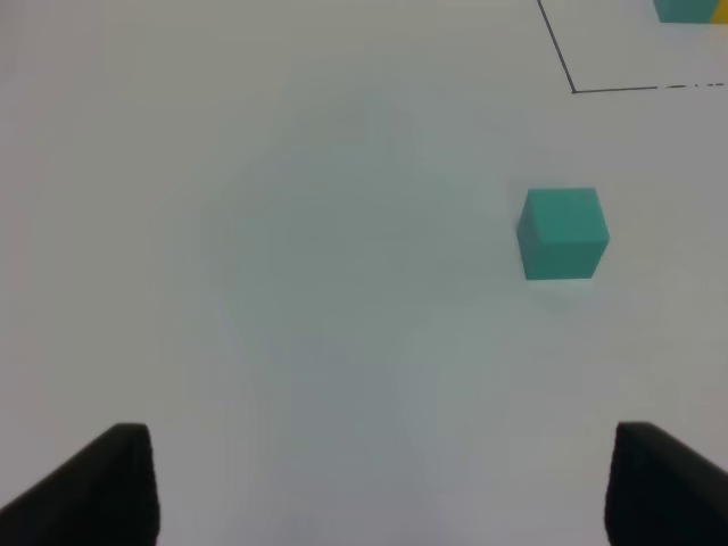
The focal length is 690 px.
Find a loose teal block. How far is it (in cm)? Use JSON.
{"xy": [563, 233], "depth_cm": 34.9}
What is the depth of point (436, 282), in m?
0.366
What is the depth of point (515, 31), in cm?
48.9
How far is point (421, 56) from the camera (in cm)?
47.3
